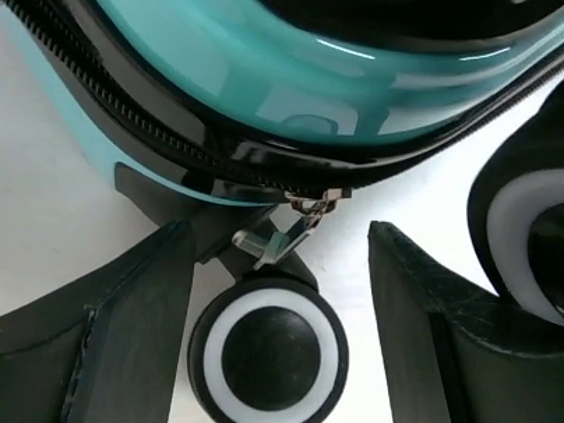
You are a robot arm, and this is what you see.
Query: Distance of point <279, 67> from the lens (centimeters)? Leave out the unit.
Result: 9.4
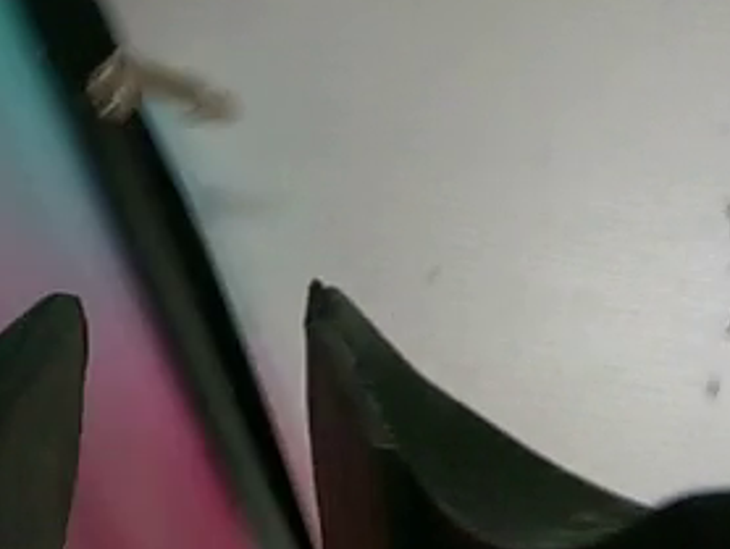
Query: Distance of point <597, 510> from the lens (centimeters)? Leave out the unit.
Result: 7.6
